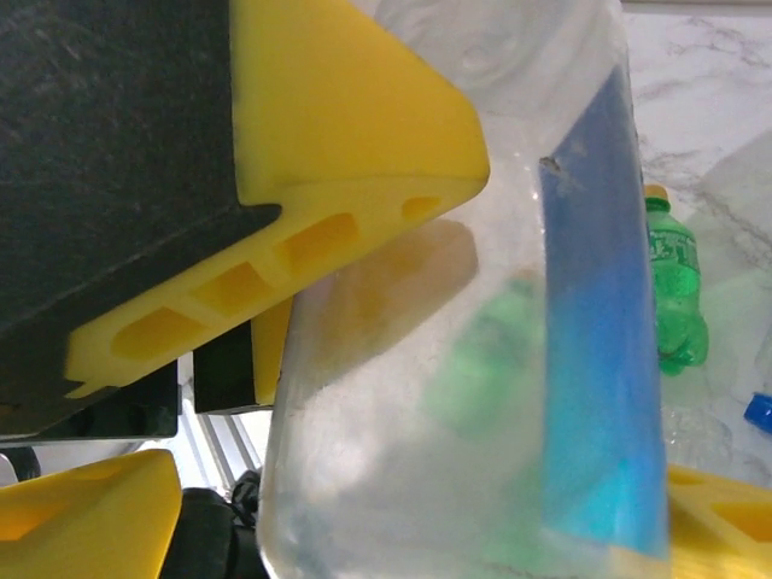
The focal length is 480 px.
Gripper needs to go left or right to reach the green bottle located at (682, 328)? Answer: Right.
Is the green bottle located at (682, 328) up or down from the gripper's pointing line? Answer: Down.
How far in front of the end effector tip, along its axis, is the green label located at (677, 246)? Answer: 26.8 cm.
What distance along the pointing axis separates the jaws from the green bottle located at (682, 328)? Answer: 22.1 cm.
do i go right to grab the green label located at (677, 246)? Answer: Yes.
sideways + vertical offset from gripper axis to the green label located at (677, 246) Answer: 21.5 cm to the right / 4.3 cm down.
